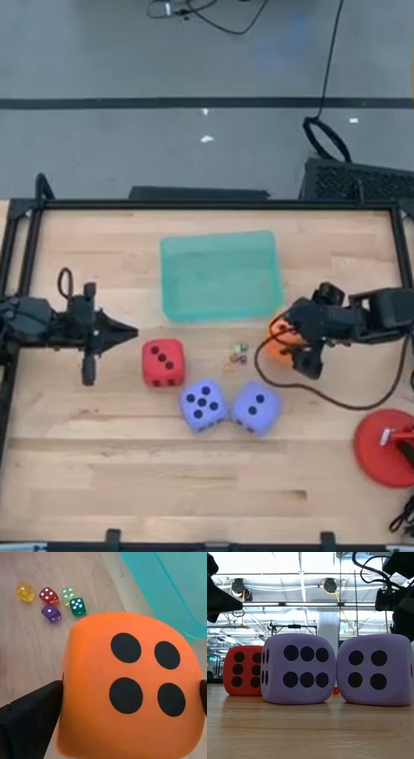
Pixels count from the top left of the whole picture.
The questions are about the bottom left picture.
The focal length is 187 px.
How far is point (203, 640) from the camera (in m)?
0.158
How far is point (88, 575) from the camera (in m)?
0.157
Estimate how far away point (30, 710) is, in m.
0.073
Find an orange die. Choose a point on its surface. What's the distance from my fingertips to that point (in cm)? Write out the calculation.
Where the fingertips would meet: pixel (130, 688), depth ≈ 10.9 cm
Orange die: pixel (128, 684), depth ≈ 8.8 cm
Ahead = object depth − fingertip depth = 8.8 − 10.9 = -2.1 cm
Right of the fingertips ≈ -0.3 cm
Down from the fingertips ≈ -0.6 cm
Distance = √(ahead² + right² + down²) = √((-2.1)² + (-0.3)² + (-0.6)²) = 2.2 cm
